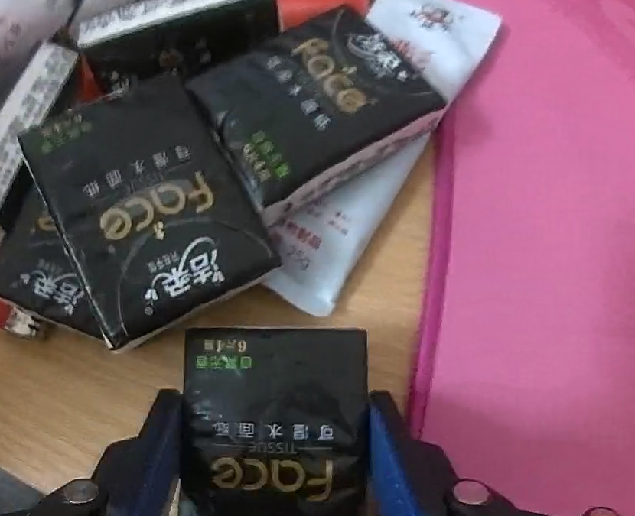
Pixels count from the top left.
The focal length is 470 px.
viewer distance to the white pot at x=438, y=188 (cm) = Not in this picture.
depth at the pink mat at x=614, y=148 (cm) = 15.7
